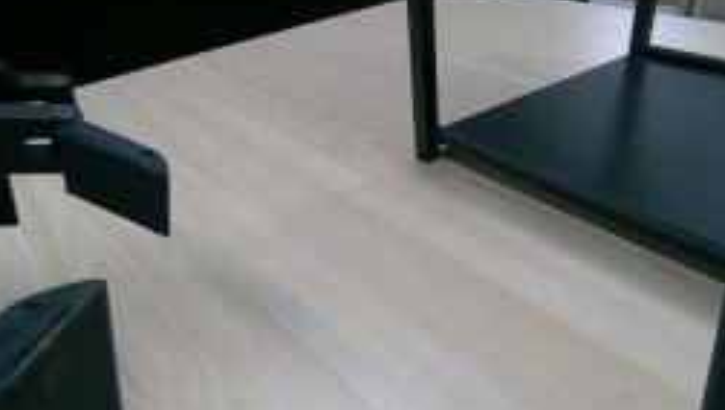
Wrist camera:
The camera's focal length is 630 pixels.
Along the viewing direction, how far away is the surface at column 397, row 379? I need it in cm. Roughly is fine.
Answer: The surface at column 397, row 379 is at a depth of 20 cm.
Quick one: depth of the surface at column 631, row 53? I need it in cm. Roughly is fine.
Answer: The surface at column 631, row 53 is at a depth of 41 cm.
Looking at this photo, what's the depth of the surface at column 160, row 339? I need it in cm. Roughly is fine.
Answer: In camera coordinates, the surface at column 160, row 339 has a depth of 22 cm.
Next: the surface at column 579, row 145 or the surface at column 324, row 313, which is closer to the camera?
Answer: Looking at the surface at column 579, row 145 and the surface at column 324, row 313, the camera sits closer to the surface at column 324, row 313.
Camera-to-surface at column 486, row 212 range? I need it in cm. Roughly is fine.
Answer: In this image, the depth of the surface at column 486, row 212 is roughly 28 cm.
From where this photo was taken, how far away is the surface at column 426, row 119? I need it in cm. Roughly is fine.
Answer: The z-distance from the camera to the surface at column 426, row 119 is 32 cm.
